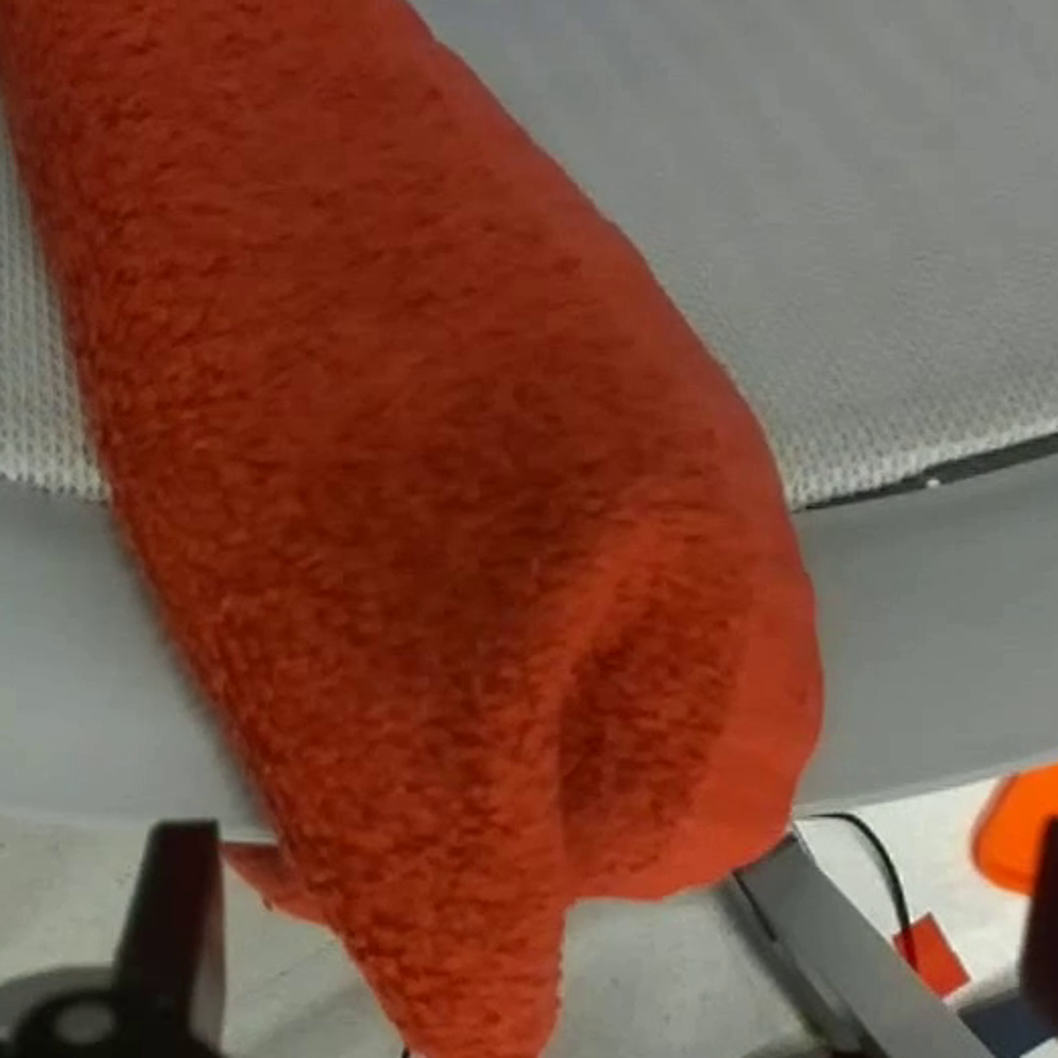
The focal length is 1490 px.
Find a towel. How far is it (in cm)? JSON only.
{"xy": [412, 434], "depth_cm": 21.0}
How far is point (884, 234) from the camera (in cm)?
27.2
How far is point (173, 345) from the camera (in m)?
0.217
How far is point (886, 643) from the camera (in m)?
0.230
